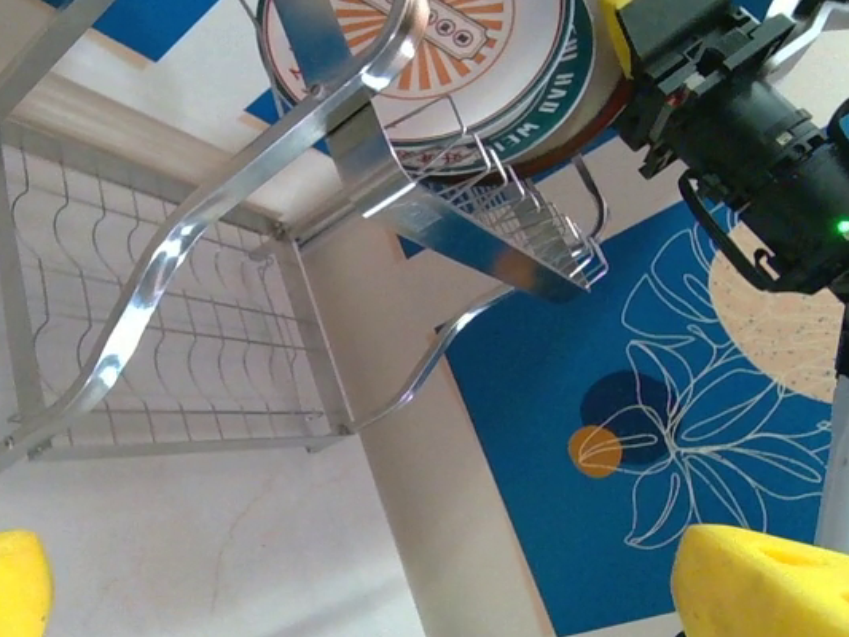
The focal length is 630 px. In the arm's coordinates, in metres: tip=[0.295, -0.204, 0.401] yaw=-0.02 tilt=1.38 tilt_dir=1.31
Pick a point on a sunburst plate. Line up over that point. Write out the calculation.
Sunburst plate: at (453, 11)
Spot straight below the gripper: left of the picture
Offset right in the picture ≈ 0.057 m
Offset up in the picture ≈ 0.344 m
Picture right, in the arm's axes = (cos(yaw), sin(yaw)) = (cos(-0.02), sin(-0.02)) = (1.000, -0.020)
Picture up, in the arm's axes = (-sin(yaw), cos(yaw)) = (0.020, 1.000)
Move = offset right × picture right + offset up × picture up = 0.057 × (1.000, -0.020) + 0.344 × (0.020, 1.000) = (0.064, 0.343) m
Target = tip + move = (0.295, -0.204) + (0.064, 0.343) = (0.359, 0.139) m
Distance to move = √(0.064² + 0.343²) = 0.349 m
Lined up before the move (within 0.02 m)? 0.349 ≥ 0.02, so no
